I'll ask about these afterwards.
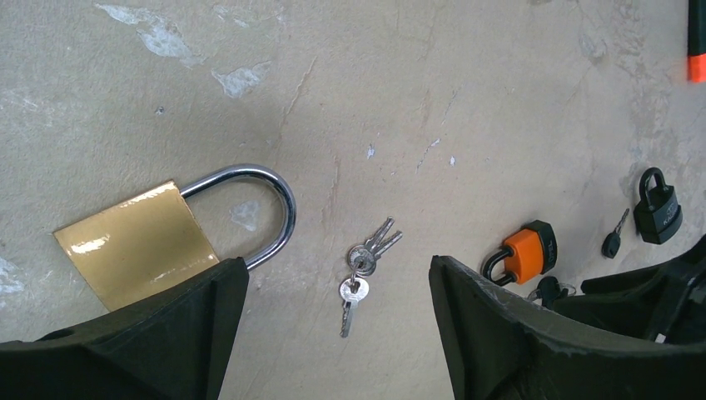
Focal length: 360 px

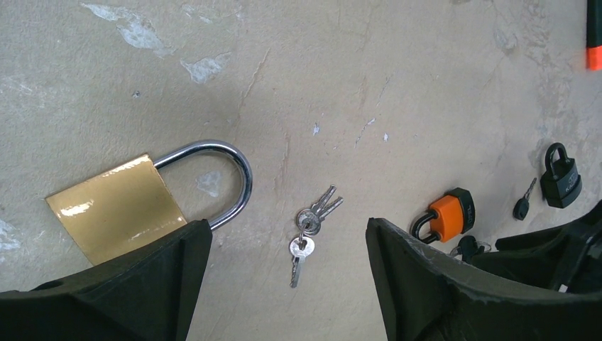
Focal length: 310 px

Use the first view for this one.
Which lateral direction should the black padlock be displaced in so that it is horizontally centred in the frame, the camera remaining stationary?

left

